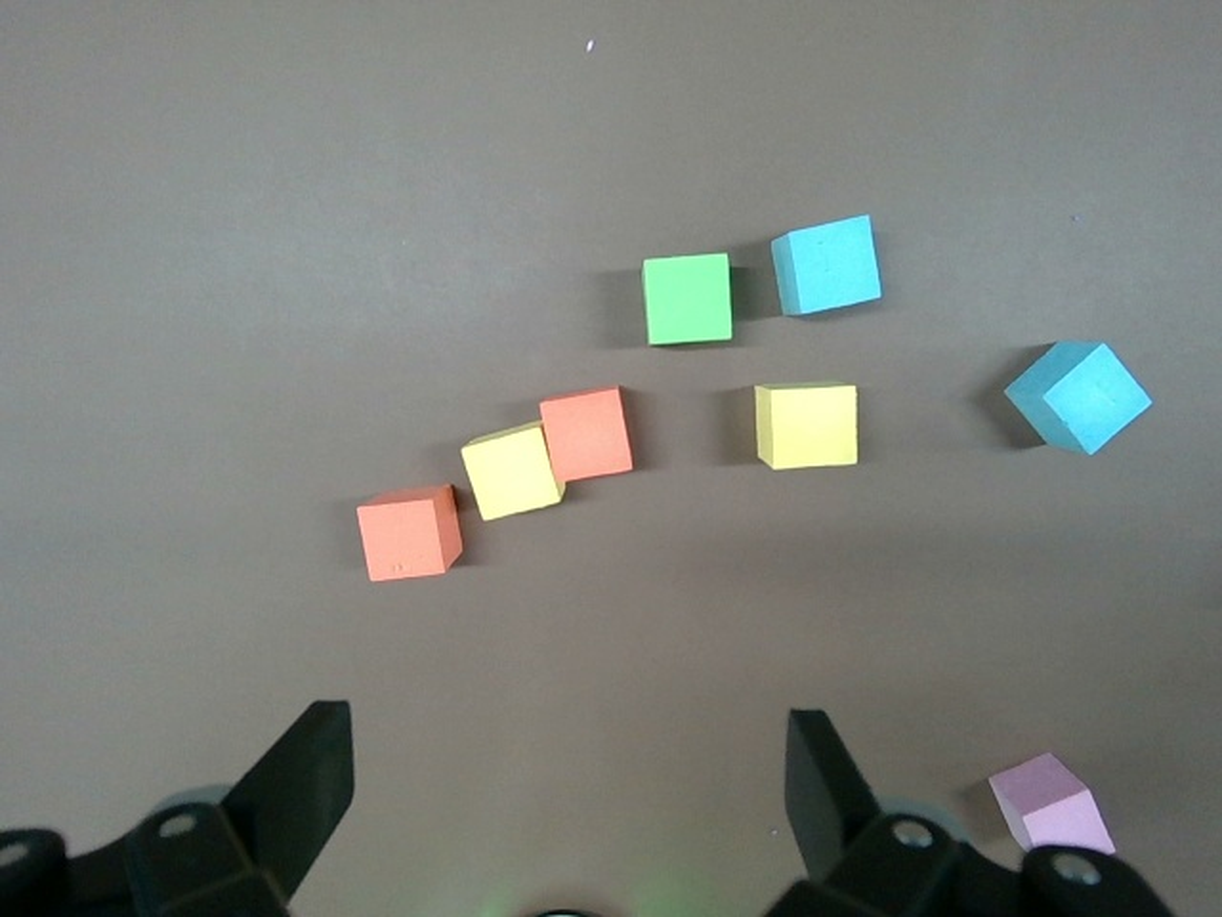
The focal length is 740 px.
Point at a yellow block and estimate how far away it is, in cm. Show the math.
Pixel: (804, 421)
Edges: (756, 428), (855, 424)
Size in pixels = √((855 − 756)² + (428 − 424)²) = 99 px
Physical size ≈ 7.4 cm
Depth = focal length × physical size ÷ size in pixels = 740 × 7.4 ÷ 99 = 55.3 cm
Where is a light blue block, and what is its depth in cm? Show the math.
Pixel: (825, 262)
Edges: (818, 226), (835, 308)
Size in pixels = √((835 − 818)² + (308 − 226)²) = 84 px
Physical size ≈ 5.9 cm
Depth = focal length × physical size ÷ size in pixels = 740 × 5.9 ÷ 84 = 52.0 cm
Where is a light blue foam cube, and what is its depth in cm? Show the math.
Pixel: (1079, 396)
Edges: (1044, 356), (1114, 437)
Size in pixels = √((1114 − 1044)² + (437 − 356)²) = 107 px
Physical size ≈ 8.0 cm
Depth = focal length × physical size ÷ size in pixels = 740 × 8.0 ÷ 107 = 55.3 cm
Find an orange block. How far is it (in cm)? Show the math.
Pixel: (409, 526)
Edges: (363, 540), (457, 526)
Size in pixels = √((457 − 363)² + (540 − 526)²) = 95 px
Physical size ≈ 7.3 cm
Depth = focal length × physical size ÷ size in pixels = 740 × 7.3 ÷ 95 = 56.9 cm
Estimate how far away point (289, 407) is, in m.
0.610
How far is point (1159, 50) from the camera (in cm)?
55.8
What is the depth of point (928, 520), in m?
0.623
